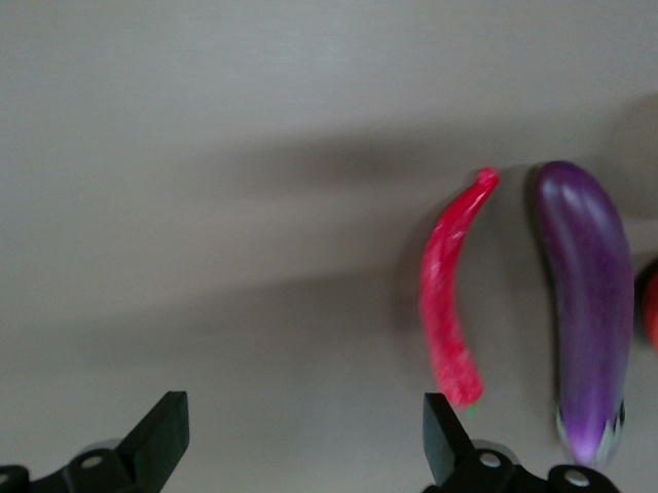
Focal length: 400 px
Which way should the camera turn, left or right, for the eggplant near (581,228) to still be visible after whatever is at the centre of the current view has left the frame?
Answer: right
Would a gripper entering from the right border of the photo reach the eggplant sooner than one entering from the left border?
Answer: yes
A hand reaching in from which edge of the photo is less likely to knock the red chili pepper near (455,372), right or left?
Answer: left
